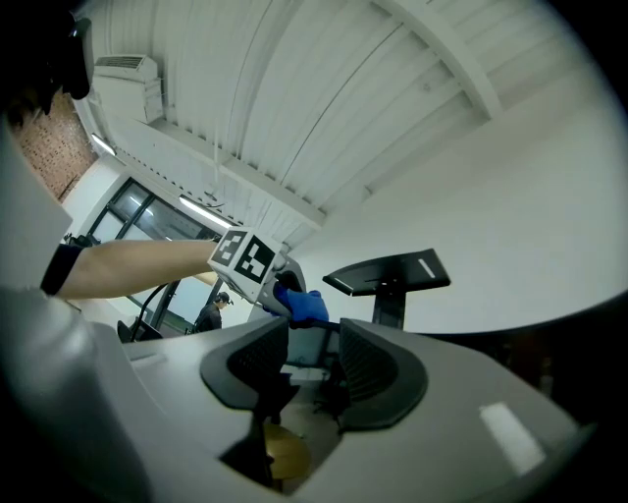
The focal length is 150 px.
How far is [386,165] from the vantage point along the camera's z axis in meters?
1.074

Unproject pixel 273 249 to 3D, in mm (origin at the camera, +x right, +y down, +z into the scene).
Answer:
(-67, 2, 221)

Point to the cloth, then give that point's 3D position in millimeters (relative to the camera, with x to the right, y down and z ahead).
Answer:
(302, 307), at (-29, 122, 288)

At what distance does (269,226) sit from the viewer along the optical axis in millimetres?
2464

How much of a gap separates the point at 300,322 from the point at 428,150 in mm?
1281

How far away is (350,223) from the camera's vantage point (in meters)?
1.308

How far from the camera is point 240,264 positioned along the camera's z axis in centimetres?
17.7

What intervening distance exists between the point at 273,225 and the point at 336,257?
1521 millimetres

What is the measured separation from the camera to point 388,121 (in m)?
0.785

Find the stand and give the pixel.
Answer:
(387, 273)

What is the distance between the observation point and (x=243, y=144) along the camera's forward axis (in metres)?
1.228

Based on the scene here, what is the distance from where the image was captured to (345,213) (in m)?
1.468

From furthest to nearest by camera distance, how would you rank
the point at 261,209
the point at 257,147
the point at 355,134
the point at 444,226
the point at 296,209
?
the point at 261,209 → the point at 296,209 → the point at 257,147 → the point at 355,134 → the point at 444,226

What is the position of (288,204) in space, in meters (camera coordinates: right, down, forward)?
(-0.308, -0.473, 1.576)

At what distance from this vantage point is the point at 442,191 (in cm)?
61.9

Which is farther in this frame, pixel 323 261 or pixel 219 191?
pixel 219 191

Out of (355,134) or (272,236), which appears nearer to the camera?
(355,134)

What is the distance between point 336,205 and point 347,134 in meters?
0.789

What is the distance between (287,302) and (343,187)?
135.7 centimetres
